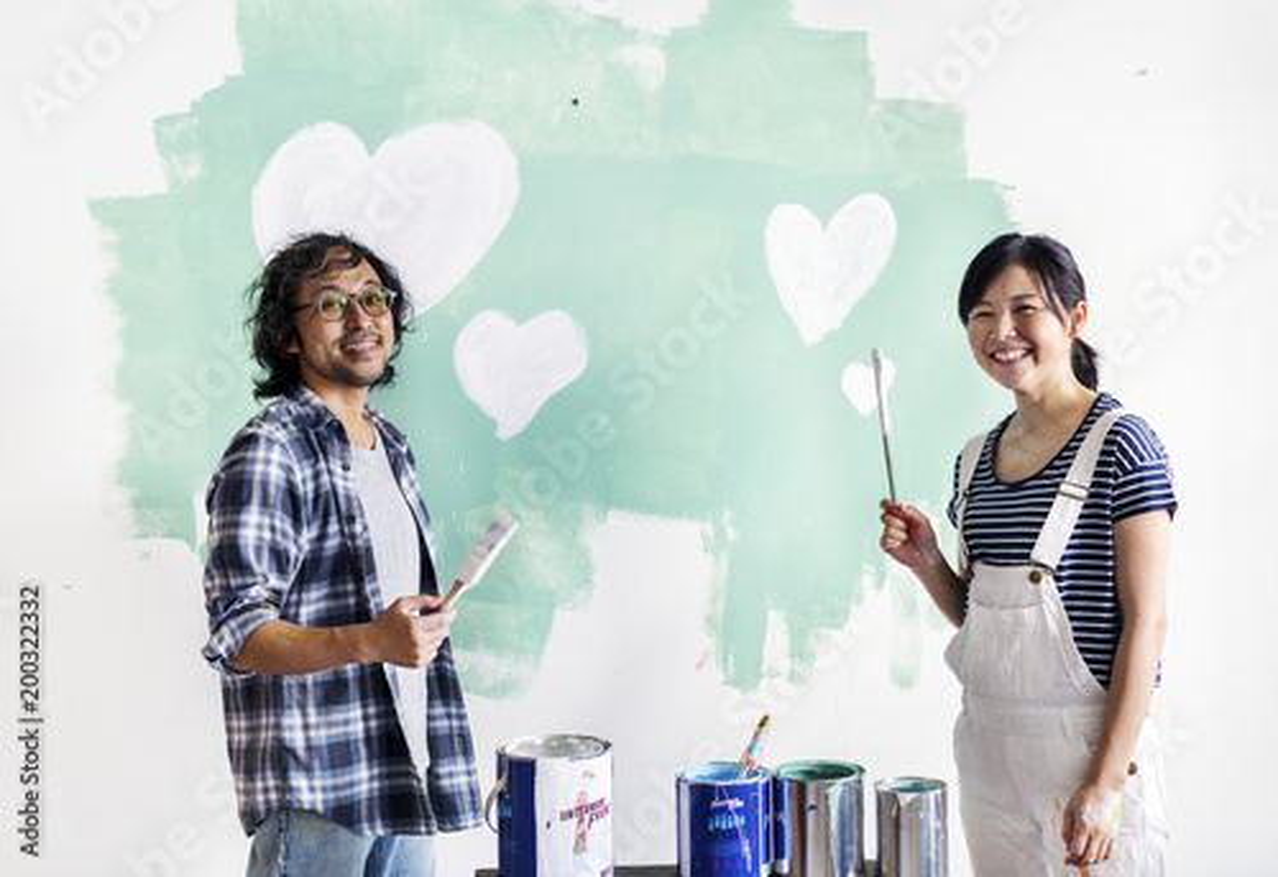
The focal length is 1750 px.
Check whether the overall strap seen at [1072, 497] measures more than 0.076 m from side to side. No.
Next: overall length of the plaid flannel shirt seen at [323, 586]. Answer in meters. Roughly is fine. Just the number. 0.7
